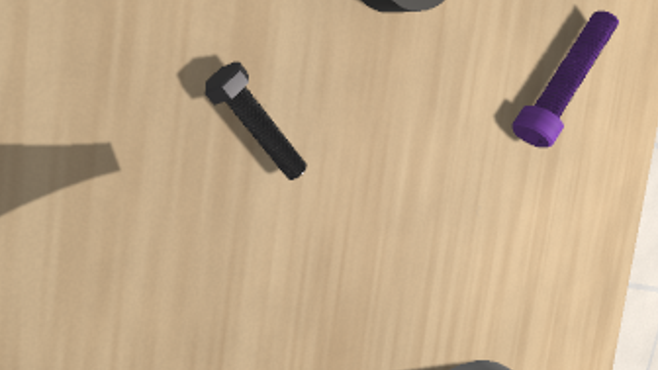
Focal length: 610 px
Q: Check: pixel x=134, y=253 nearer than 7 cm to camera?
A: no
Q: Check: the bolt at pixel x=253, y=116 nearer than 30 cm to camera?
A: yes
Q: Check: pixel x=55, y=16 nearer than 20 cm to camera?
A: yes
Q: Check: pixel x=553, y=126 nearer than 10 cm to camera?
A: no
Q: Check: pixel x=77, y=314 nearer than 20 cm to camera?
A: yes
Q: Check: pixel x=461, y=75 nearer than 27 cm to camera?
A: yes
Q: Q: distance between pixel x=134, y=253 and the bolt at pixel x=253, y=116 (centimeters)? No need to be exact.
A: 4 cm
